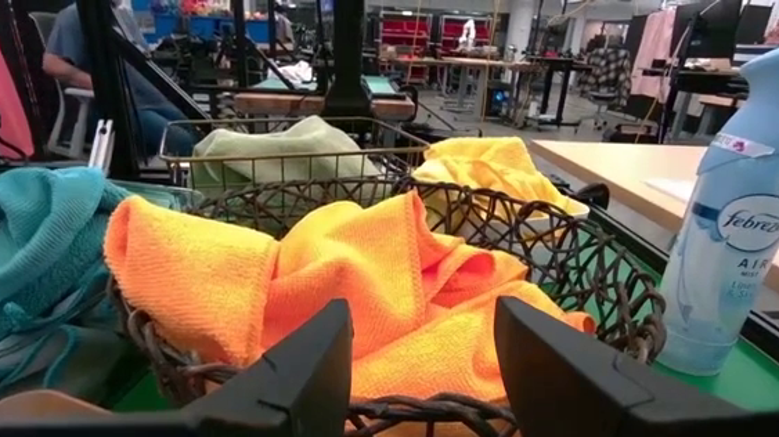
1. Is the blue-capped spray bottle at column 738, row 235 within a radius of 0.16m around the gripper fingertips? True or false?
false
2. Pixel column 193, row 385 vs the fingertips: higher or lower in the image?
lower
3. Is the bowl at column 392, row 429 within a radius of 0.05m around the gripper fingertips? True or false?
false
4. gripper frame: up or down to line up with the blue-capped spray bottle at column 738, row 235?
down
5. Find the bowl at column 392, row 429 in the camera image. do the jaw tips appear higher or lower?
higher
